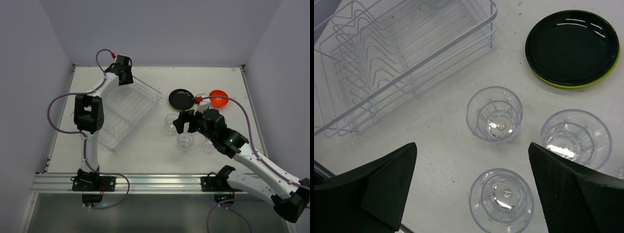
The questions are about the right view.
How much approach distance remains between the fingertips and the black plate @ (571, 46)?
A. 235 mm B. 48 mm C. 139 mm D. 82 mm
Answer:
A. 235 mm
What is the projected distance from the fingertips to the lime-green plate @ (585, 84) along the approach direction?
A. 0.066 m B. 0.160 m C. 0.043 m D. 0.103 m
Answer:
B. 0.160 m
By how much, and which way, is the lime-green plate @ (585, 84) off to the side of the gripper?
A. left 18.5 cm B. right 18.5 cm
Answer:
B. right 18.5 cm
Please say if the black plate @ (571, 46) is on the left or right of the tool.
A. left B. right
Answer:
B. right
